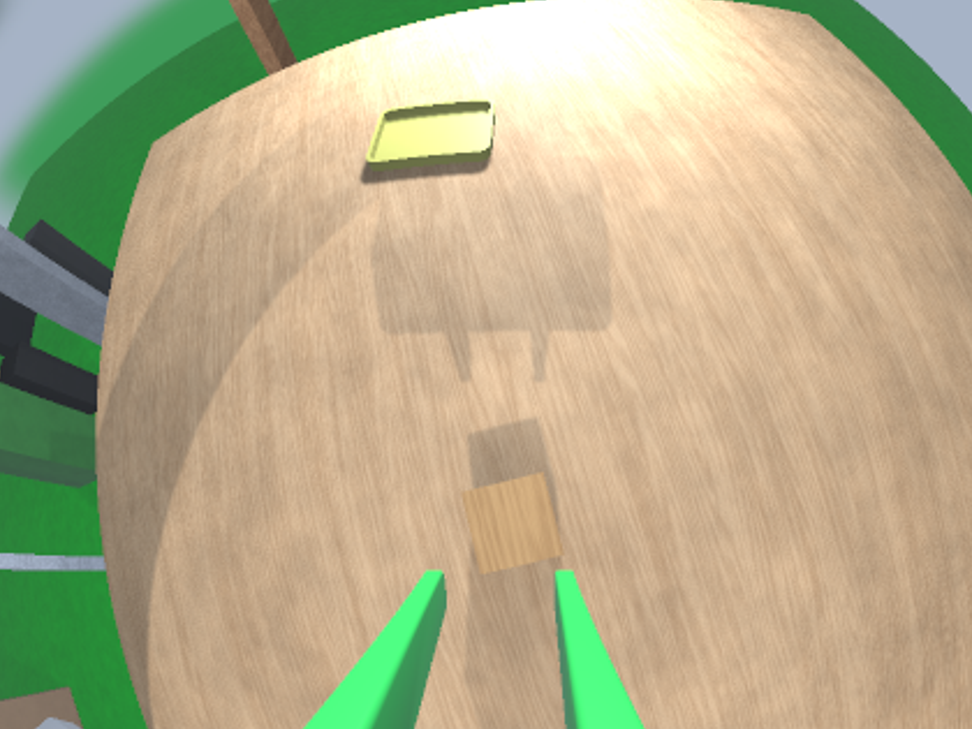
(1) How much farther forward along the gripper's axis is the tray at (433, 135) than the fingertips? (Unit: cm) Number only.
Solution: 23.2
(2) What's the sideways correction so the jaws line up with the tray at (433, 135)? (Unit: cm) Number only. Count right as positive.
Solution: -7.3
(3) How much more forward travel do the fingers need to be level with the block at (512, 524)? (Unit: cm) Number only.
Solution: 8.2
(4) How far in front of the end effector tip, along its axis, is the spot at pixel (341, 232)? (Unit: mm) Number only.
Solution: 201
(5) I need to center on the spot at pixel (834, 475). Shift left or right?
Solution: right
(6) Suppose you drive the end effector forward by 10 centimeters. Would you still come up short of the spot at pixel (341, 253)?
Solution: Yes
